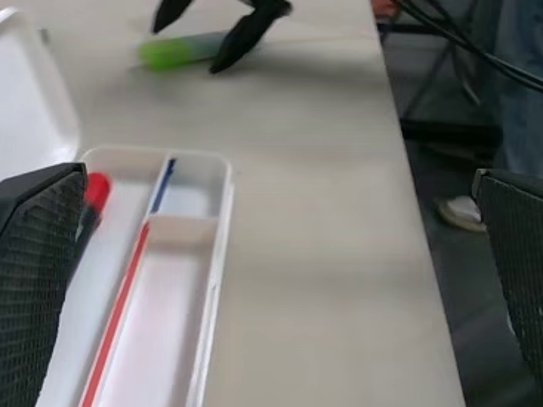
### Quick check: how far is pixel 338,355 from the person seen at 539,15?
Roughly 97.8 centimeters.

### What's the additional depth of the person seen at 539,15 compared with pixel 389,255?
Roughly 71.1 centimeters.

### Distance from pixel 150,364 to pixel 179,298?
Roughly 3.9 centimeters.

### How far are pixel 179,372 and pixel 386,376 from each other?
Roughly 8.7 centimeters.

